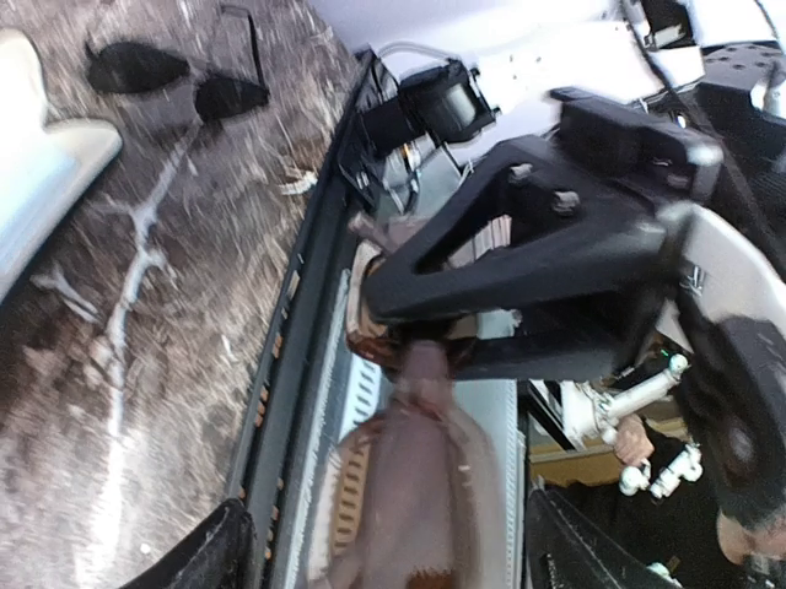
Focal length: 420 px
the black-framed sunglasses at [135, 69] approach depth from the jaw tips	19.6 cm
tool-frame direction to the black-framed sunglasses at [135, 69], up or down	up
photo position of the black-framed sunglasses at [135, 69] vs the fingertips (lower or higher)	higher
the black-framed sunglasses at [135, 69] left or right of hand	left
